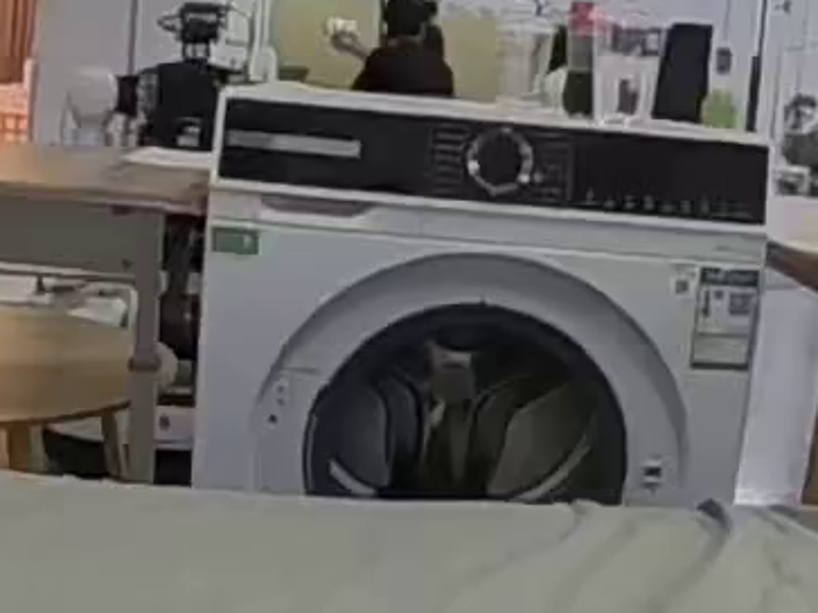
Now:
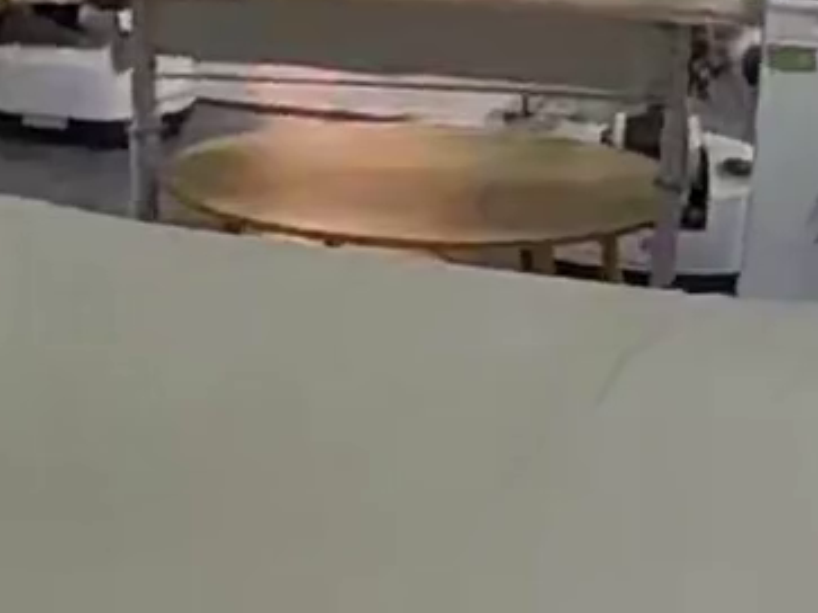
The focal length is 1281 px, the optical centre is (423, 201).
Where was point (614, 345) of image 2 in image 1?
out of view
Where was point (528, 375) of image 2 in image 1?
out of view
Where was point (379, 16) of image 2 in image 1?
out of view
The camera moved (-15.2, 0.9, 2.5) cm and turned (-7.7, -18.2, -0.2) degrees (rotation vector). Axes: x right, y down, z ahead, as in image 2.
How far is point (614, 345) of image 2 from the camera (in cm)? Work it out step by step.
Same point in image 1: out of view, so can't triangulate
Depth by eye ≈ 79.4 cm
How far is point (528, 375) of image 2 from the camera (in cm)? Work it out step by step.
Same point in image 1: out of view, so can't triangulate
Depth by eye ≈ 73.1 cm
